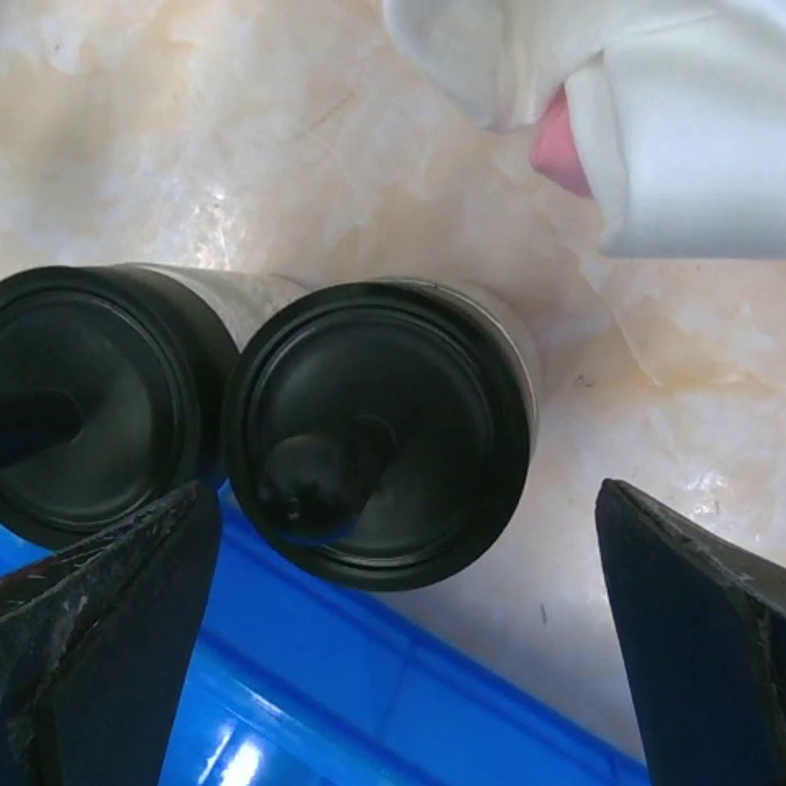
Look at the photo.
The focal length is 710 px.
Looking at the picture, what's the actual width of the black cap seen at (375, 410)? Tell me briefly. Around 5.8cm across.
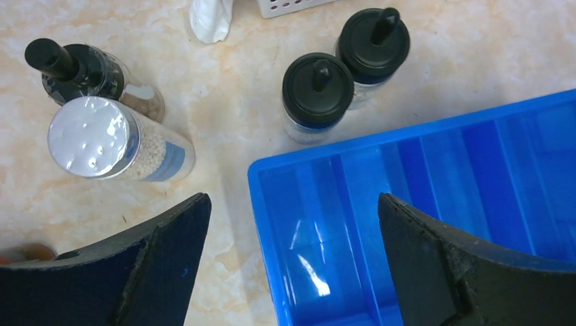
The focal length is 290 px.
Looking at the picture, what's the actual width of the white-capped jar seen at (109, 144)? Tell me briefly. Around 5.4cm across.
